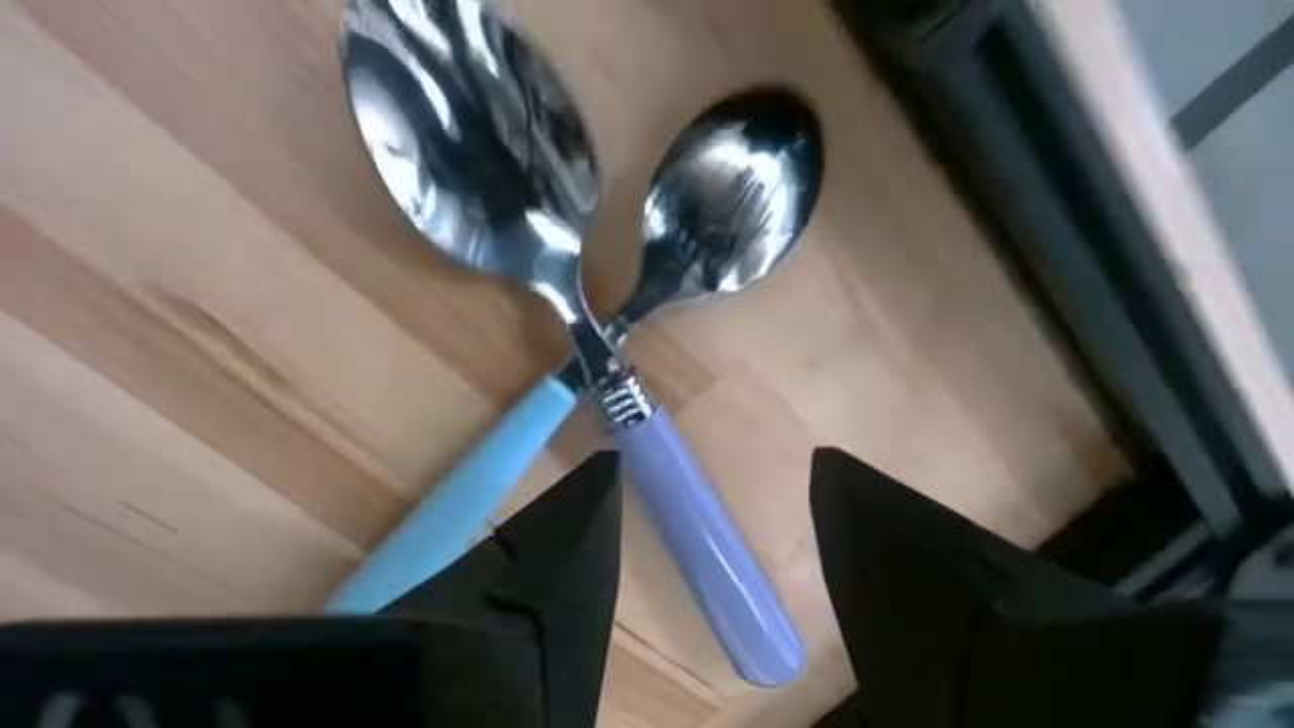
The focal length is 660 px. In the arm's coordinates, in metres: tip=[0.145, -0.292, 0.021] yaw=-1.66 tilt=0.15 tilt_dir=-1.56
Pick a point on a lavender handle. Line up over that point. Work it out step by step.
Lavender handle: pixel (698, 536)
Going straight down, the gripper lands at: (689, 407)
Offset right in the image ~ 0.001 m
Offset up in the image ~ -0.028 m
Image right, in the arm's axes = (cos(yaw), sin(yaw)) = (cos(-1.66), sin(-1.66)) = (-0.089, -0.996)
Image up, in the arm's axes = (-sin(yaw), cos(yaw)) = (0.996, -0.089)
Move = offset right * image right + offset up * image up = 0.001 * (-0.089, -0.996) + (-0.028) * (0.996, -0.089) = (-0.028, 0.001) m
Target = tip + move = (0.145, -0.292) + (-0.028, 0.001) = (0.117, -0.291) m
Length of the move = sqrt((-0.028)**2 + 0.001**2) = 0.028 m
Lined up before moving (within 0.02 m)? 0.028 >= 0.02, so no
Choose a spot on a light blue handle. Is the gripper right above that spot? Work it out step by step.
Light blue handle: pixel (474, 484)
Going straight down, the gripper lands at: (689, 407)
Offset right in the image ~ -0.044 m
Offset up in the image ~ -0.012 m
Image right, in the arm's axes = (cos(yaw), sin(yaw)) = (cos(-1.66), sin(-1.66)) = (-0.089, -0.996)
Image up, in the arm's axes = (-sin(yaw), cos(yaw)) = (0.996, -0.089)
Move = offset right * image right + offset up * image up = -0.044 * (-0.089, -0.996) + (-0.012) * (0.996, -0.089) = (-0.008, 0.045) m
Target = tip + move = (0.145, -0.292) + (-0.008, 0.045) = (0.137, -0.247) m
Length of the move = sqrt((-0.008)**2 + 0.045**2) = 0.046 m
Lined up (within 0.02 m)? 0.046 >= 0.02, so no
